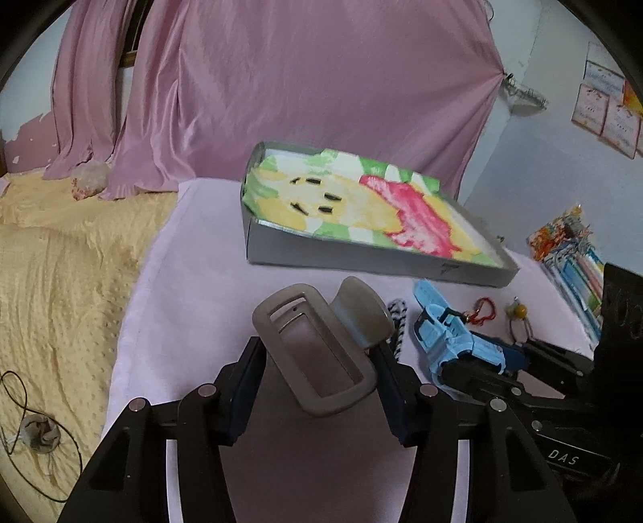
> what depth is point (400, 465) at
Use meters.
0.105 m, roughly.
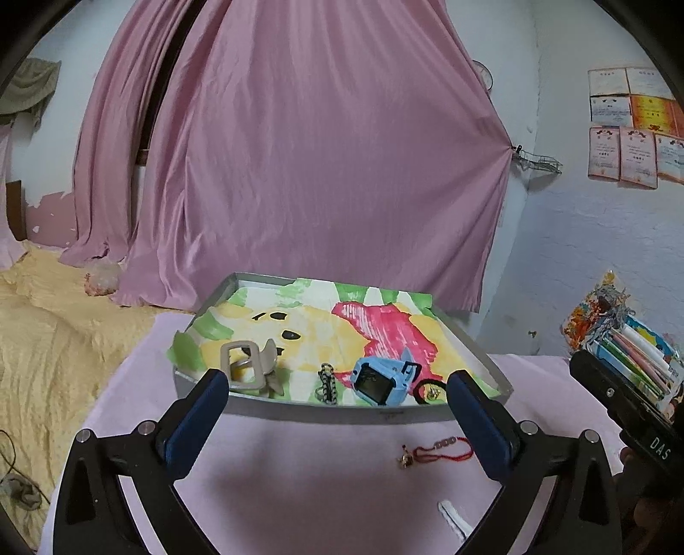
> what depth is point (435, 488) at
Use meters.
0.160 m, roughly.
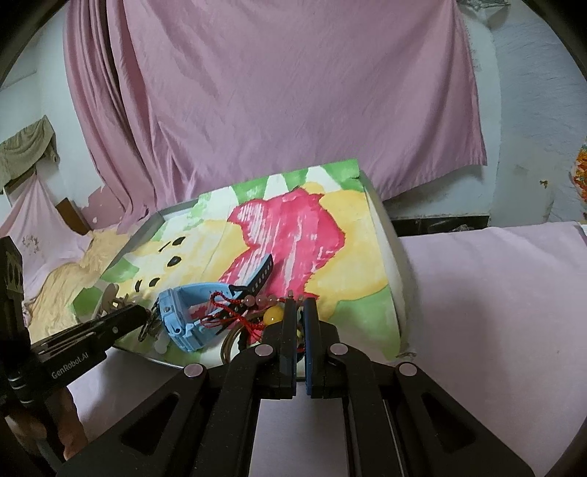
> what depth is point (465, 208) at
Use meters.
0.984 m, roughly.
